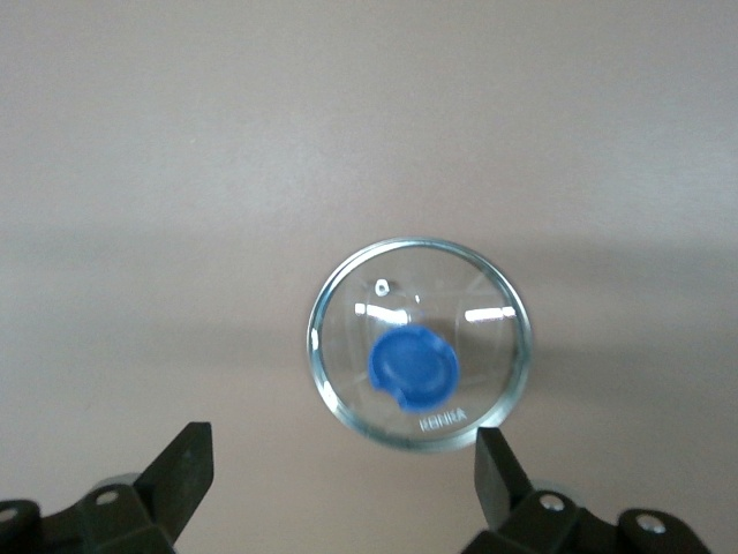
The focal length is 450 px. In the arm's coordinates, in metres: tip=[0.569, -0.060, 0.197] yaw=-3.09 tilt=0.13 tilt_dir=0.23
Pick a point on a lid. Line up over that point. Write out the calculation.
Lid: pixel (420, 342)
Spot straight below the gripper: (385, 348)
Error right in the image ≈ 0.024 m
Error up in the image ≈ 0.005 m
Image right, in the arm's axes = (cos(yaw), sin(yaw)) = (cos(-3.09), sin(-3.09)) = (-0.999, -0.052)
Image up, in the arm's axes = (-sin(yaw), cos(yaw)) = (0.052, -0.999)
Move = error right * image right + error up * image up = 0.024 * (-0.999, -0.052) + 0.005 * (0.052, -0.999) = (-0.024, -0.006) m
Goal = tip + move = (0.569, -0.060) + (-0.024, -0.006) = (0.545, -0.066) m
Length of the move = sqrt((-0.024)^2 + (-0.006)^2) = 0.025 m
Lined up already (within 0.02 m)? 0.025 >= 0.02, so no
